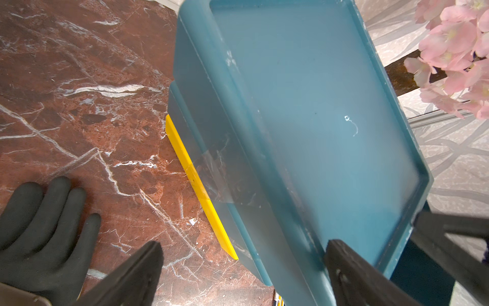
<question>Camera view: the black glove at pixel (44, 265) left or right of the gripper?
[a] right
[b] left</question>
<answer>[b] left</answer>
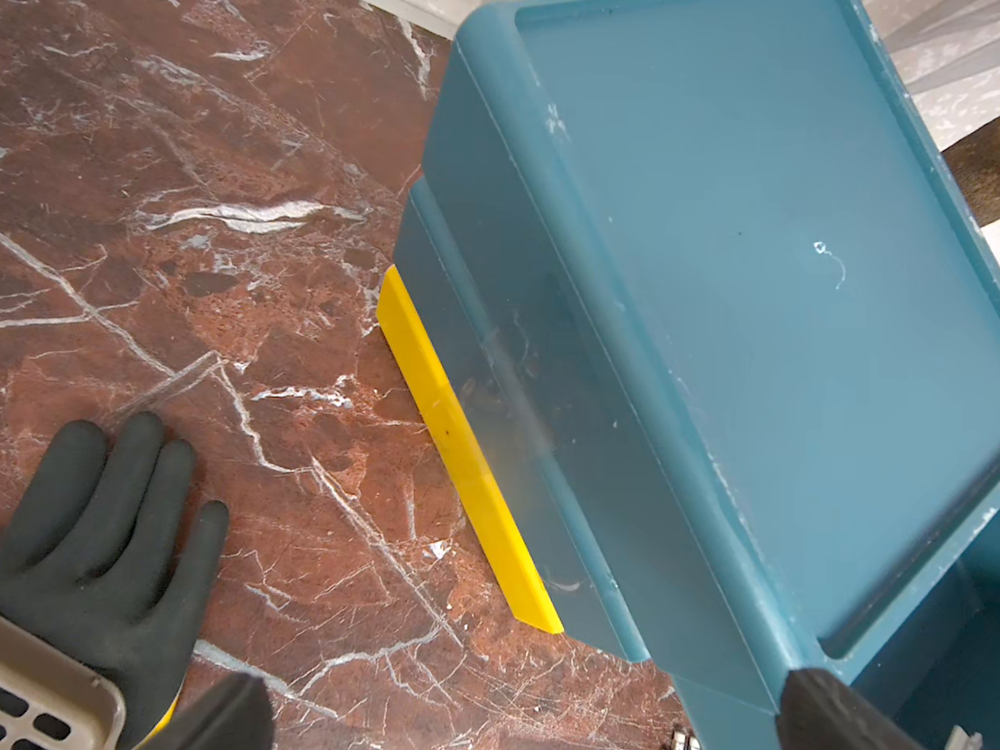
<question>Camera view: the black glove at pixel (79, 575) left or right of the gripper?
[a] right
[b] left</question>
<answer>[b] left</answer>
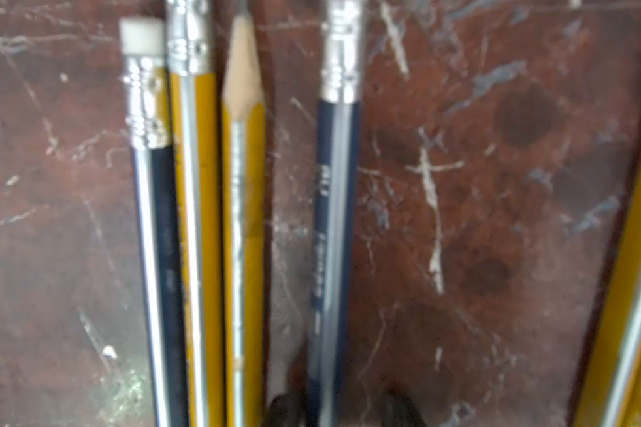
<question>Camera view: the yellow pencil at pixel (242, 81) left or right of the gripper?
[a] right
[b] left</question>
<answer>[b] left</answer>
